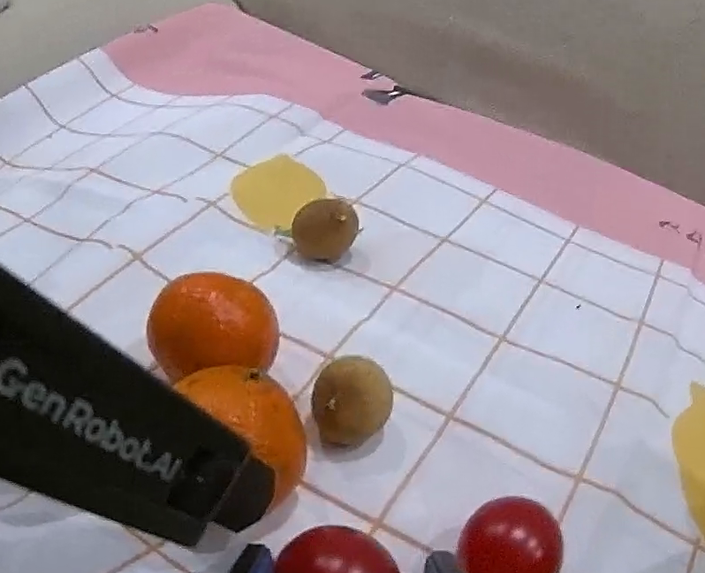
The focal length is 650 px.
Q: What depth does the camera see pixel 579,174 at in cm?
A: 39.1 centimetres
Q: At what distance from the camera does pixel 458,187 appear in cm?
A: 34.8 centimetres
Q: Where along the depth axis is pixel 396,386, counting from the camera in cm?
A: 22.8 centimetres
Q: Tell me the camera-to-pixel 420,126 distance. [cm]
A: 39.8 centimetres
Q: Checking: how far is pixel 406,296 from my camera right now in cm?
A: 26.8 centimetres
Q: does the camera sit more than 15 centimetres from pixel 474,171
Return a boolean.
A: true
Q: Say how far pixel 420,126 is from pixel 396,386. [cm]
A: 21.8 centimetres
